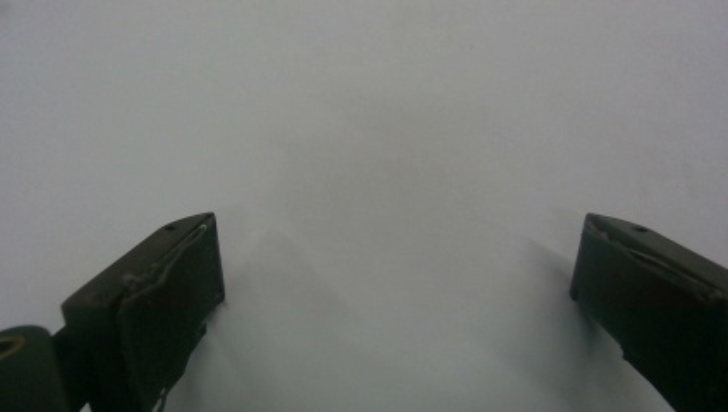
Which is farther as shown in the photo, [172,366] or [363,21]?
[363,21]

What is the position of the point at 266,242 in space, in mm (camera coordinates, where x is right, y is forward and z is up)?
(-30, 117, -12)

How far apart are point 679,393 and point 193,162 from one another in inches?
5.44

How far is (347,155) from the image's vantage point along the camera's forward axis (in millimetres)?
129

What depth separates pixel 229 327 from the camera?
0.101m

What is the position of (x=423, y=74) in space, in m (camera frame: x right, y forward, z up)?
(0.023, 0.143, 0.050)

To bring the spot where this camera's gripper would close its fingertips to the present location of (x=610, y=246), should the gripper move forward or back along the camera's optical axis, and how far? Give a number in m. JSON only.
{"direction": "back", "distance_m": 0.040}

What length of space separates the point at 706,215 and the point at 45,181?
218 millimetres

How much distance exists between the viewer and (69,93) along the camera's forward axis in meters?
0.143

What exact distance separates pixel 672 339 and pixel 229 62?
0.513 ft

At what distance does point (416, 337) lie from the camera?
105mm

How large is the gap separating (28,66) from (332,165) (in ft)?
0.435

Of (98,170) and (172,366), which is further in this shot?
(98,170)

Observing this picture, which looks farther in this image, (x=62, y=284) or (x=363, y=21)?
(x=363, y=21)

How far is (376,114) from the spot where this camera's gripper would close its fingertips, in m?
0.046

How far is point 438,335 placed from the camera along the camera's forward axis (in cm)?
10.5

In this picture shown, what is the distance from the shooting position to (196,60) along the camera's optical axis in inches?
5.84

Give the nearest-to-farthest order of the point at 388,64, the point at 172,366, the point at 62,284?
1. the point at 172,366
2. the point at 62,284
3. the point at 388,64

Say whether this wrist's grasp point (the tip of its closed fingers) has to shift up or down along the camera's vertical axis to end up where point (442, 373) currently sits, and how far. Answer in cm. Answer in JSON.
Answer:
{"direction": "down", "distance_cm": 3.9}

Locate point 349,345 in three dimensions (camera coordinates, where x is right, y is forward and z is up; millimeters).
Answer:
(-4, 104, -39)

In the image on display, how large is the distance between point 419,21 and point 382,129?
5.7 cm

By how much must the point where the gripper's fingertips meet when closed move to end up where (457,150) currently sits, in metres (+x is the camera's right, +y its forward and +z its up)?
(0.024, 0.017, 0.026)

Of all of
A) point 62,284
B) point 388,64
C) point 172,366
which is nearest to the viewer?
point 172,366

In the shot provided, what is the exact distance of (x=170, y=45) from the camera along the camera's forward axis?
0.500 feet

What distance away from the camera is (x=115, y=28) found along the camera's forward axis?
155 mm

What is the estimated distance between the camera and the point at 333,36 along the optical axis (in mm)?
150

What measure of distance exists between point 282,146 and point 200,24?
0.072 m
